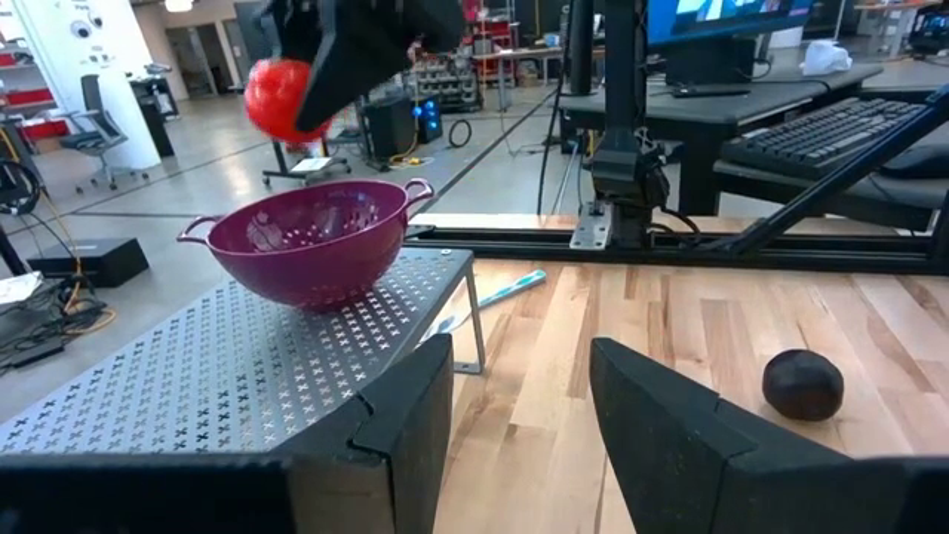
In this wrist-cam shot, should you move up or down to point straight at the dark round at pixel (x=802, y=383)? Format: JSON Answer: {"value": "down"}
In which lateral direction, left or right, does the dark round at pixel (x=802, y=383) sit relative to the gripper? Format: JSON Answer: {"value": "right"}
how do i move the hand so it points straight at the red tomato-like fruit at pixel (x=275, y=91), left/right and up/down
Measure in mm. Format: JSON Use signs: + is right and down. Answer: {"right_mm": -130, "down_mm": -59}
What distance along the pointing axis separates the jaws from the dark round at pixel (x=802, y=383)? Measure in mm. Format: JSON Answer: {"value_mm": 230}
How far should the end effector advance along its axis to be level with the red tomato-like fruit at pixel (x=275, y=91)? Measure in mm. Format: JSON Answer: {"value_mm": 202}
